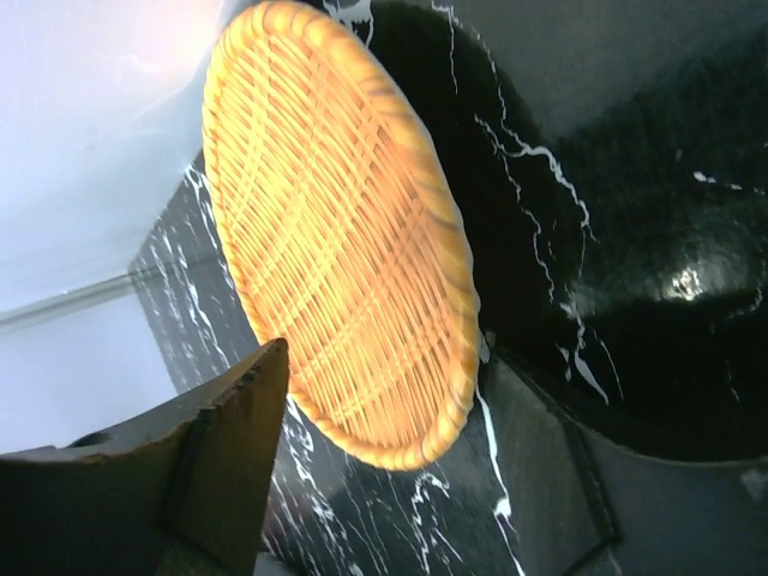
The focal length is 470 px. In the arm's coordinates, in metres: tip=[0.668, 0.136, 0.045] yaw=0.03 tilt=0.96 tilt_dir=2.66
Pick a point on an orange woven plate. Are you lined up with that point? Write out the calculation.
Orange woven plate: at (340, 225)
Going straight down, the gripper lands at: (413, 340)
Gap right in the picture: about -0.041 m
Gap up in the picture: about 0.029 m
Picture right, in the arm's axes = (cos(yaw), sin(yaw)) = (cos(0.03), sin(0.03)) = (1.000, 0.030)
Picture up, in the arm's axes = (-sin(yaw), cos(yaw)) = (-0.030, 1.000)
Move = gap right * picture right + gap up * picture up = -0.041 * (1.000, 0.030) + 0.029 * (-0.030, 1.000) = (-0.042, 0.028) m
Target = tip + move = (0.668, 0.136) + (-0.042, 0.028) = (0.626, 0.164) m
Length of the move = sqrt((-0.042)^2 + 0.028^2) = 0.050 m
Lined up (within 0.02 m)? 0.050 >= 0.02, so no
